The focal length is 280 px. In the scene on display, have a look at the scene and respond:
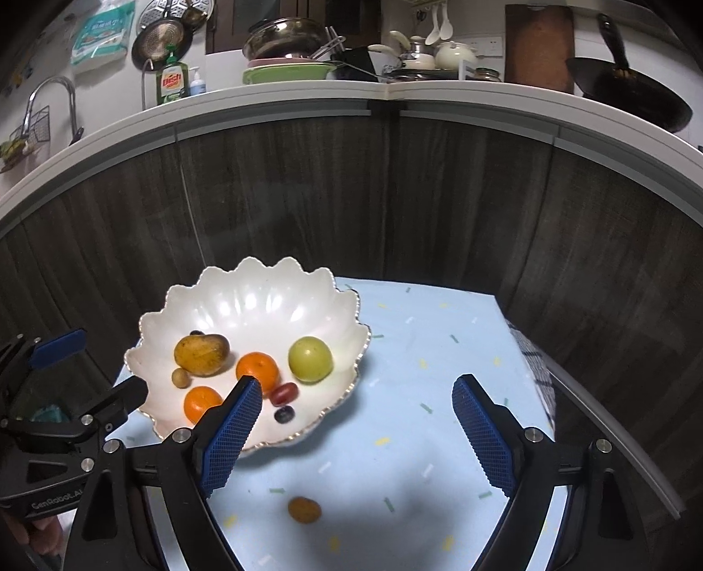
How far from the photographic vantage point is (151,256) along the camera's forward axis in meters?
0.443

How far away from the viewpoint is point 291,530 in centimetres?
16.2

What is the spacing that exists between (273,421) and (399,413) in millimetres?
130

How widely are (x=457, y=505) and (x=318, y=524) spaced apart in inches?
4.85

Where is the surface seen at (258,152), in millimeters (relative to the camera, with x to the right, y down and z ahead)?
(-175, -252, 458)

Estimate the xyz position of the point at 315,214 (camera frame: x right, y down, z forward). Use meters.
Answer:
(-0.079, -0.156, 0.588)

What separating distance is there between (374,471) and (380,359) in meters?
0.138

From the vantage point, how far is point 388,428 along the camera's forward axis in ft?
0.817

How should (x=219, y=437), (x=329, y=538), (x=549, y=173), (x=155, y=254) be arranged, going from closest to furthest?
(x=219, y=437) → (x=329, y=538) → (x=549, y=173) → (x=155, y=254)

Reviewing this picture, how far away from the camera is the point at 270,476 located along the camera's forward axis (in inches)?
8.09

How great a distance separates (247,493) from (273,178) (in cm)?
51.2

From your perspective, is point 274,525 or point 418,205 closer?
point 274,525

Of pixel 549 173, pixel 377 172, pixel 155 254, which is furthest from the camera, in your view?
pixel 377 172

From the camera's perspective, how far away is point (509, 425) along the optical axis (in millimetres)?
70

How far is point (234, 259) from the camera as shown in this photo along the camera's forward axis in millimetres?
546

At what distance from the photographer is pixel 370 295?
42.6cm

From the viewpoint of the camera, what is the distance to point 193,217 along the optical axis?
0.457m

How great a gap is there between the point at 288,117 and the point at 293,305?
0.359 metres

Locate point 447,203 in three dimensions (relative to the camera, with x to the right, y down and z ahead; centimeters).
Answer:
(17.9, -15.7, 48.3)

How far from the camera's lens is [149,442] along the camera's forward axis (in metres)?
0.211

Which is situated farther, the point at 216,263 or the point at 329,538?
the point at 216,263

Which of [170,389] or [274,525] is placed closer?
[274,525]

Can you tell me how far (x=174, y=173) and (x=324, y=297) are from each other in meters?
0.362
